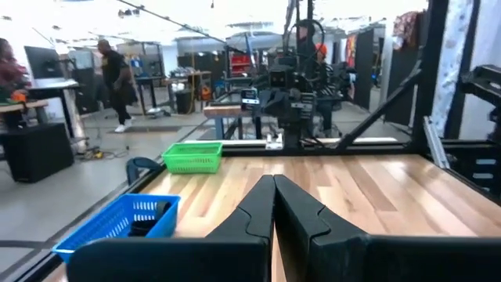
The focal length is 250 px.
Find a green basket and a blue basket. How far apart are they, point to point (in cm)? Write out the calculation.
Green basket: at (190, 157), depth ≈ 64.7 cm
Blue basket: at (133, 207), depth ≈ 44.8 cm
Offset in the image plane ≈ 9.5 cm
Depth offset = 64.7 − 44.8 = 19.9 cm
Total distance = √(offset in the image plane² + depth offset²) = √(9.5² + 19.9²) = 22.1 cm
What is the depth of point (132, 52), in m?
4.777
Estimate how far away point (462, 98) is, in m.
2.588
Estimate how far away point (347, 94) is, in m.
1.858
